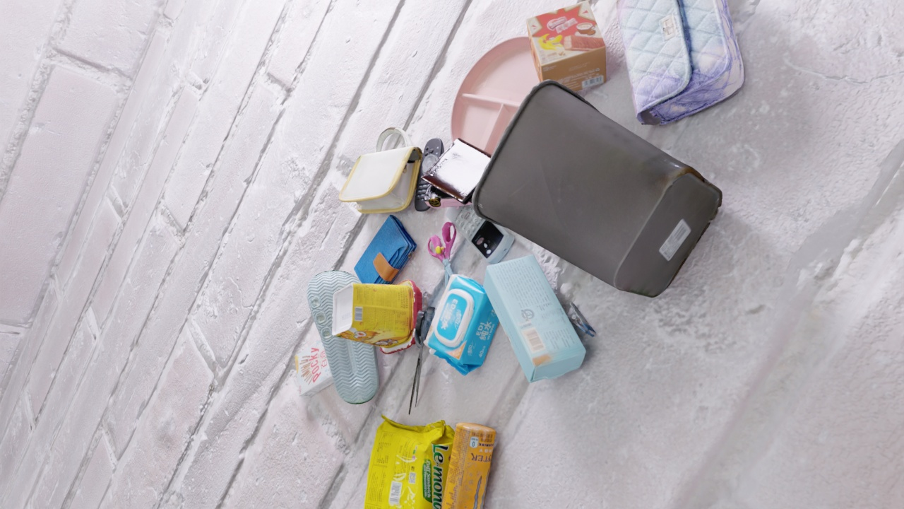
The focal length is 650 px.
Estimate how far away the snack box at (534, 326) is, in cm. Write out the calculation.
Opposite edges: (507, 260), (561, 375)
Actual span across the line of sight ≈ 17.5 cm
Span in the image = √((561 - 507)² + (375 - 260)²) = 127 px
Distance from the camera = focal length × actual span / span in the image = 650 × 17.5 / 127 = 89.6 cm
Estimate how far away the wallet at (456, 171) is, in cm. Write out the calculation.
Opposite edges: (472, 145), (444, 193)
Actual span across the line of sight ≈ 8.9 cm
Span in the image = √((472 - 444)² + (193 - 145)²) = 56 px
Distance from the camera = focal length × actual span / span in the image = 650 × 8.9 / 56 = 103.3 cm
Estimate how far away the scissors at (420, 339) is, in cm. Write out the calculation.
Opposite edges: (427, 306), (407, 413)
Actual span across the line of sight ≈ 17.3 cm
Span in the image = √((427 - 407)² + (413 - 306)²) = 109 px
Distance from the camera = focal length × actual span / span in the image = 650 × 17.3 / 109 = 103.2 cm
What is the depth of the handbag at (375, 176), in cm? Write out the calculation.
Opposite edges: (405, 131), (361, 213)
Actual span across the line of sight ≈ 17.4 cm
Span in the image = √((405 - 361)² + (213 - 131)²) = 93 px
Distance from the camera = focal length × actual span / span in the image = 650 × 17.4 / 93 = 121.6 cm
